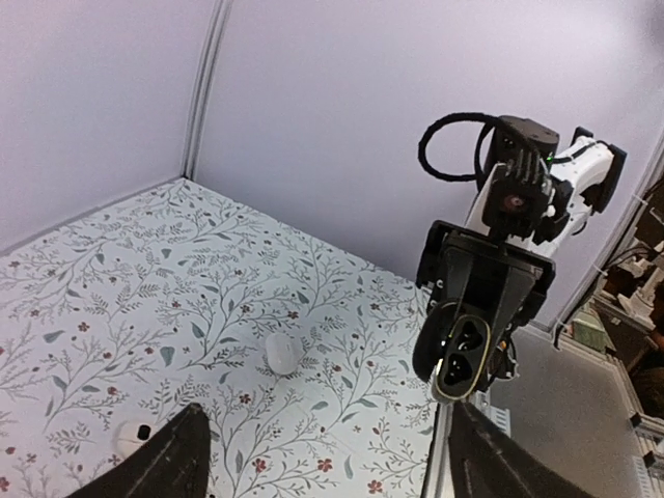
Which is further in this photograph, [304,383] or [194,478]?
[304,383]

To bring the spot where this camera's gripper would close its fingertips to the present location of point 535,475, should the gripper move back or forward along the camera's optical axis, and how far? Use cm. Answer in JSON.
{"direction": "back", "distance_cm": 4.0}

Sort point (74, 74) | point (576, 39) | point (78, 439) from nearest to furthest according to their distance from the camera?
point (78, 439) → point (74, 74) → point (576, 39)

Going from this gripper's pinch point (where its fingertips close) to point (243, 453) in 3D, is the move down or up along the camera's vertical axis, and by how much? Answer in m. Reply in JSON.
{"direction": "down", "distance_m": 0.172}

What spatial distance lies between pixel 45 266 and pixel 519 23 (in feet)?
3.092

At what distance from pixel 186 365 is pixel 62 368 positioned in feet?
0.522

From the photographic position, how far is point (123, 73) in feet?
1.806

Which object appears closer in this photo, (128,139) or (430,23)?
(430,23)

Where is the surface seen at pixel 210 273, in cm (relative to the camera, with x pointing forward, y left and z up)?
(56.6, 19.8, -4.8)

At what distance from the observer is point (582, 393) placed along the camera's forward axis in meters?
0.563

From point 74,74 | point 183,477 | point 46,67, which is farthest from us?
point 74,74

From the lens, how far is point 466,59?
59.2cm

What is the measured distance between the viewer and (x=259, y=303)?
54.5 cm

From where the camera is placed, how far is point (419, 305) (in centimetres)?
68.0

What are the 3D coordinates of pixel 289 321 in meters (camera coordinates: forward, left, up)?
(0.534, 0.060, -0.118)

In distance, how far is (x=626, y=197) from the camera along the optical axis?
0.565 metres

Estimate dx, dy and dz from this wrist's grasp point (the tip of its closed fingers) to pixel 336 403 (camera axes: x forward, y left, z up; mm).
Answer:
(332, -10, -153)

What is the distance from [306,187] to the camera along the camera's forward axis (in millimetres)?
807

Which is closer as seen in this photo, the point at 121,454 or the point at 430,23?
the point at 121,454

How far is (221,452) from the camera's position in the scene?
319 millimetres

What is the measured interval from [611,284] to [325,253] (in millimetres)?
1107

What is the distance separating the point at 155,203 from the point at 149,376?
441 millimetres

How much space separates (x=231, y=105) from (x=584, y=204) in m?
0.772

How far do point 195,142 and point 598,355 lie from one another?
1195 mm

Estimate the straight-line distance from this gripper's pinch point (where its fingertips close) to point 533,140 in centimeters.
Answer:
26.5

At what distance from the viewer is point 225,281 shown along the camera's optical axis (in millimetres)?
564

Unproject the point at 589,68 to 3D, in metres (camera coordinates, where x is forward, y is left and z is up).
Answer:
(0.506, -0.512, 0.344)
